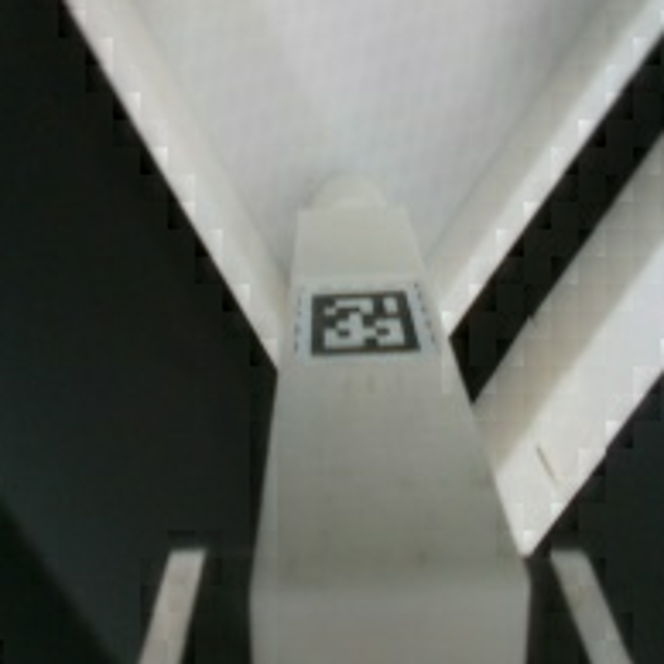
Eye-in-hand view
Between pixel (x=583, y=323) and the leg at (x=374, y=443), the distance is 4.7 inches.
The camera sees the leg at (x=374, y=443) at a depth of 3.1 inches.
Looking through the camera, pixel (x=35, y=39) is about 6.8 inches away.
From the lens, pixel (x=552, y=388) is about 6.6 inches away.
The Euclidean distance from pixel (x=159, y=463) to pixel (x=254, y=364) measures 1.6 inches.
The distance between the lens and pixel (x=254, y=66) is 6.8 inches.
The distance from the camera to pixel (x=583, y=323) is 6.7 inches.
